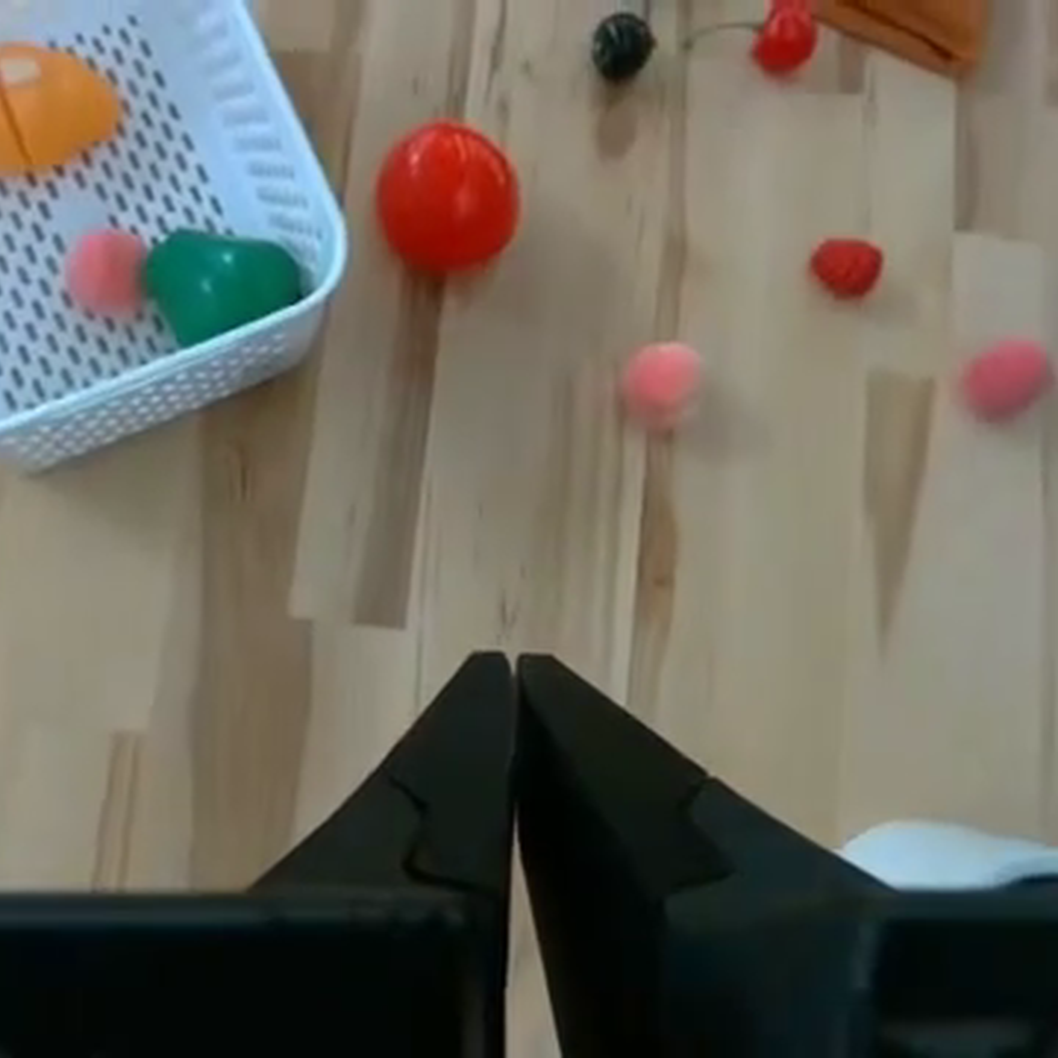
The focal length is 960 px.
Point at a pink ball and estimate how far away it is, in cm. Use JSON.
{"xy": [104, 268], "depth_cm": 33.7}
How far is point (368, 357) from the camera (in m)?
0.37
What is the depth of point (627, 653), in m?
0.37
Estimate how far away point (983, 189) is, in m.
0.42
